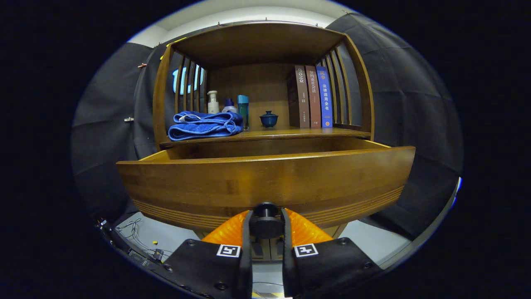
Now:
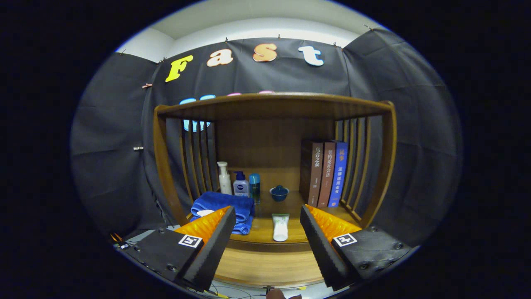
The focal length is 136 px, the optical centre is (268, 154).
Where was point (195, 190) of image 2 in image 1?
hidden
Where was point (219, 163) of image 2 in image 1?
[209, 92]
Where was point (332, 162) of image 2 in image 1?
[315, 80]
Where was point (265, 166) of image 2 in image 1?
[254, 101]
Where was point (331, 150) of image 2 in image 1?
[312, 71]
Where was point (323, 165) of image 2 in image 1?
[308, 82]
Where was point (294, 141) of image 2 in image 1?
[280, 79]
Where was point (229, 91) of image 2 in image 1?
hidden
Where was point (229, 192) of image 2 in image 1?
hidden
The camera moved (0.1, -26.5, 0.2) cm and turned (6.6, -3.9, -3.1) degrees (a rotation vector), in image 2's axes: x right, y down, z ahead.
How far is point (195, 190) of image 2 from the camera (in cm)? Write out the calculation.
In image 1: hidden, so can't triangulate
Depth by eye ≈ 41.0 cm
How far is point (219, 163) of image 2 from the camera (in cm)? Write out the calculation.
In image 1: (209, 92)
Lens distortion: too large to triangulate
Depth by eye ≈ 46.3 cm
